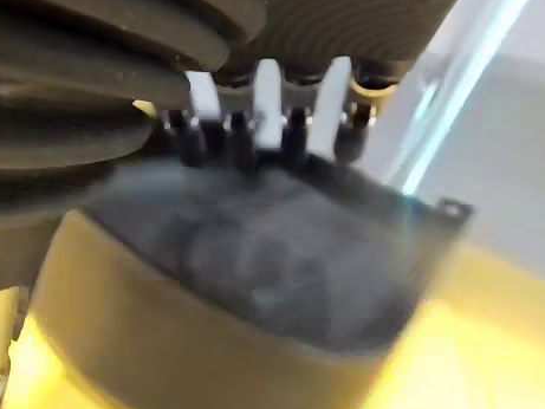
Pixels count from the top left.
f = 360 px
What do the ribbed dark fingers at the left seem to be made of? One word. Rubber
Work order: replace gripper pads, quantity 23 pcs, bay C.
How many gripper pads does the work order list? The work order lists 23 pcs of gripper pads.
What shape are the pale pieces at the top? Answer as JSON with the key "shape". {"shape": "narrow strips"}
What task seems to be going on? The view is too blurry and close to be sure, but a gripper seems to be handling or approaching something.
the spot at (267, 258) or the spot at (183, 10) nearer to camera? the spot at (183, 10)
